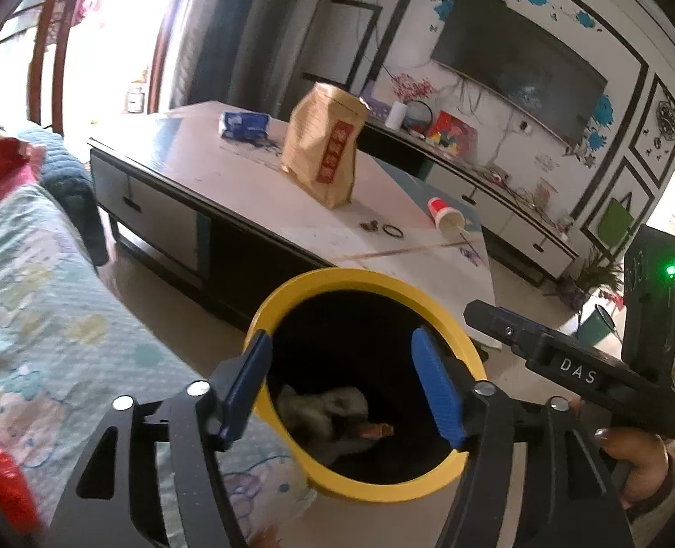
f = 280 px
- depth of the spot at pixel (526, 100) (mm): 1296
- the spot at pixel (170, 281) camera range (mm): 789
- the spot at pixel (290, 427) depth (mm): 369
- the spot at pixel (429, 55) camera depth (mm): 1426
